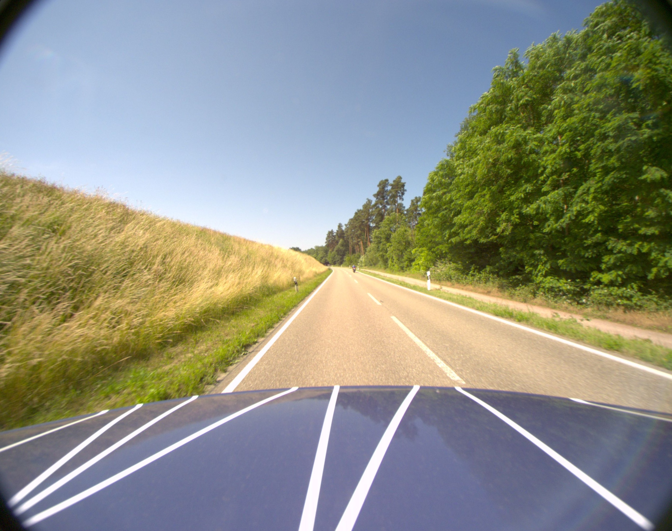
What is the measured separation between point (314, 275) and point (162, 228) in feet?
71.5

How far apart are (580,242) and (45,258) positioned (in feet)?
53.4

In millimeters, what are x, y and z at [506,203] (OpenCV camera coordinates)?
(8288, -3170, 11561)

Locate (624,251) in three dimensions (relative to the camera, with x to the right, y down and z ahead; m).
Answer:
(9.70, -0.58, 7.97)

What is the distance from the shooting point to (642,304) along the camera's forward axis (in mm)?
8352

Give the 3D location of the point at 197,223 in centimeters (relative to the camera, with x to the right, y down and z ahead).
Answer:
(-1124, -354, 1891)

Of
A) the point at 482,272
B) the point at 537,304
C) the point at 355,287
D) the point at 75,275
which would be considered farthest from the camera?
the point at 482,272

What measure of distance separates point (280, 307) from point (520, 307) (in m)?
11.8

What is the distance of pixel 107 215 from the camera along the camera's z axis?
903 centimetres

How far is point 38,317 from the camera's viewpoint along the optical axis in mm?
4343

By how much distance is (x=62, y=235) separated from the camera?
6547 mm

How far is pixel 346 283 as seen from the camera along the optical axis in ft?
71.6

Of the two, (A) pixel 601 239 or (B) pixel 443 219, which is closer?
(A) pixel 601 239

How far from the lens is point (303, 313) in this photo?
8476 millimetres

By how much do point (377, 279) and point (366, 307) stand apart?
1675cm

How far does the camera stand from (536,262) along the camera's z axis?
11.8 metres

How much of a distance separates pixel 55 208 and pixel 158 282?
3087mm

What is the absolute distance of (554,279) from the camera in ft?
37.3

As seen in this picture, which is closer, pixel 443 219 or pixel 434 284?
pixel 443 219

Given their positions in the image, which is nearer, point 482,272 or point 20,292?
point 20,292

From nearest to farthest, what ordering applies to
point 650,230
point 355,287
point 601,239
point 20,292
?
point 20,292 → point 650,230 → point 601,239 → point 355,287

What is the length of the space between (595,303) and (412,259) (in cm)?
3066

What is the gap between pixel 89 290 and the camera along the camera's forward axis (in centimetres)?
542
